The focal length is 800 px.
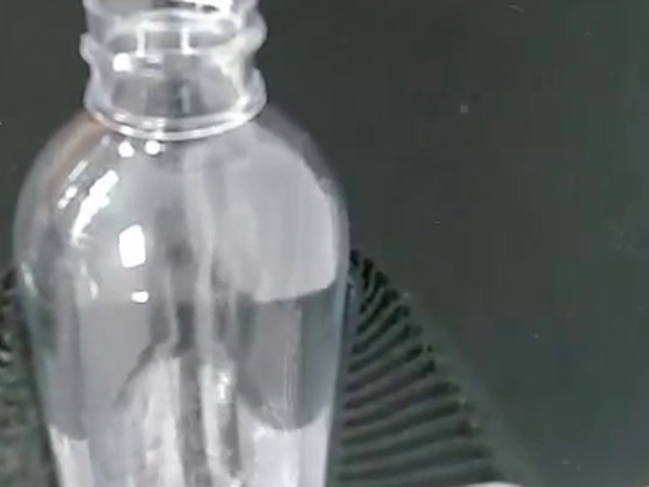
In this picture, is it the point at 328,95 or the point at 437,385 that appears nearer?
the point at 437,385

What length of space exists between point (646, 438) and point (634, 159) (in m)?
0.099

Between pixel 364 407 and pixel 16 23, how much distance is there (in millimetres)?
161

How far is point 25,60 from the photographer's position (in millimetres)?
211

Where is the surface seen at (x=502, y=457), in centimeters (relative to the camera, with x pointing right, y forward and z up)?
(1.9, 9.5, -2.4)

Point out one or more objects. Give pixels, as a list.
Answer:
- clear bottle [182, 336]

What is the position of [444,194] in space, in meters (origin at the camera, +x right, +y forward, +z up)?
(0.037, 0.256, 0.016)

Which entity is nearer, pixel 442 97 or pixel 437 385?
pixel 437 385

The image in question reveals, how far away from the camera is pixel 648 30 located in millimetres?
263

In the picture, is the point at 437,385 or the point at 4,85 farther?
the point at 4,85

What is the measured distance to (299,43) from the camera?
232 mm

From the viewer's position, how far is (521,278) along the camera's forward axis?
0.271 meters

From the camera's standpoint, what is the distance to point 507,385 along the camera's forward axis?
0.280 m

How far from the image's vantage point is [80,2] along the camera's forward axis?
211mm

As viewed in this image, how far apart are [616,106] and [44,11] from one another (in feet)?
0.590

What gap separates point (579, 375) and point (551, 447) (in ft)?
0.087

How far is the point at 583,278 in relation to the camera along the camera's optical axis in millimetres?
277

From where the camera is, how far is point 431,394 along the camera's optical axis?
0.337 feet
